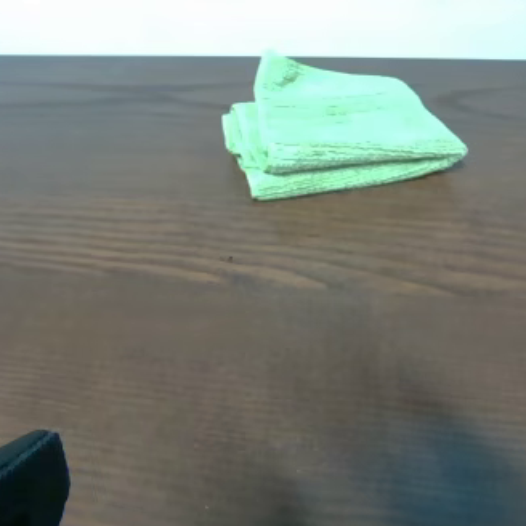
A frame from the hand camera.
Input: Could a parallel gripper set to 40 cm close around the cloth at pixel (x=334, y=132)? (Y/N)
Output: Y
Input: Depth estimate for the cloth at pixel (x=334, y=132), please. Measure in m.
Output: 0.373 m
